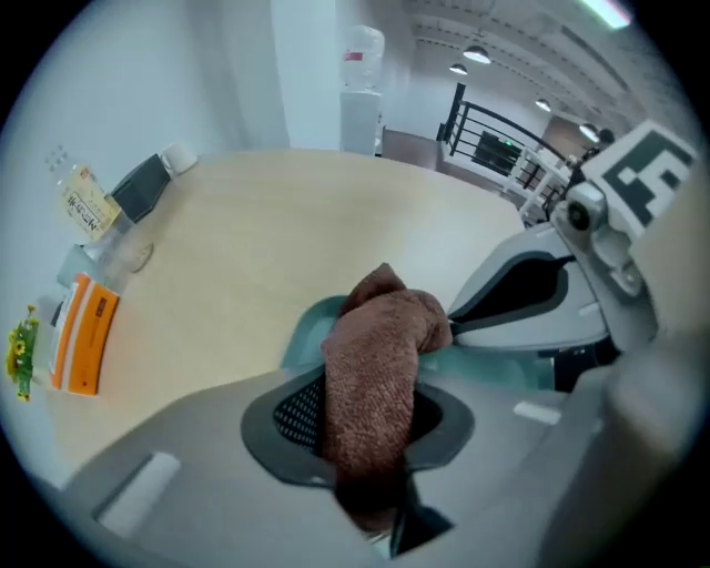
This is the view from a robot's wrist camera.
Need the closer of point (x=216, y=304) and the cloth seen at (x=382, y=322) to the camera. The cloth seen at (x=382, y=322).
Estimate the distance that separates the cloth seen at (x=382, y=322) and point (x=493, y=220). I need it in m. About 0.257m.
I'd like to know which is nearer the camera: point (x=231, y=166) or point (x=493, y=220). Point (x=493, y=220).
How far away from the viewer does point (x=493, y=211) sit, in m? About 0.222m.
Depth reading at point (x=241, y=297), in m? About 0.136m.
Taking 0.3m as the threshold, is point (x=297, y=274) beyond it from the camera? No.
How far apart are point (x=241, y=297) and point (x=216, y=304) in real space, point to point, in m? About 0.028m.
